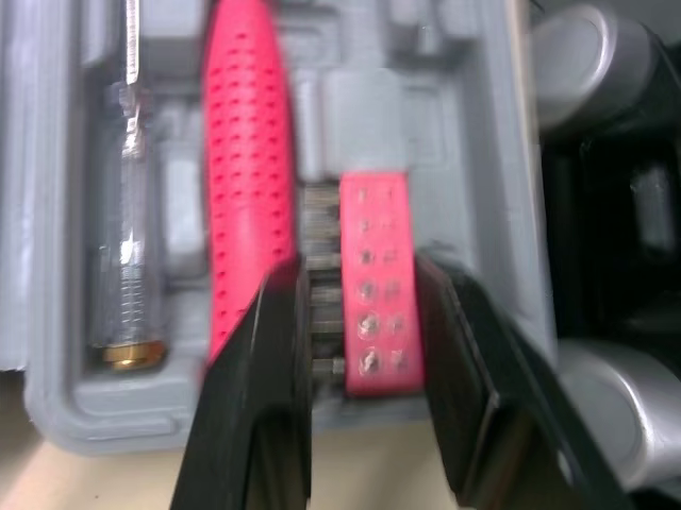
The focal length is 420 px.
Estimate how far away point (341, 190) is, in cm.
10.0
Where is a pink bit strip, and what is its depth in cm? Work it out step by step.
Location: (376, 283)
Opposite edges: (376, 172), (385, 393)
Span in pixels = sqrt((385 - 376)**2 + (393 - 172)**2) = 221 px
True span ~ 5.1 cm
Distance = focal length * true span / span in pixels = 420 * 5.1 / 221 = 9.7 cm
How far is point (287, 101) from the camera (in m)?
0.10
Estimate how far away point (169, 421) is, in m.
0.09
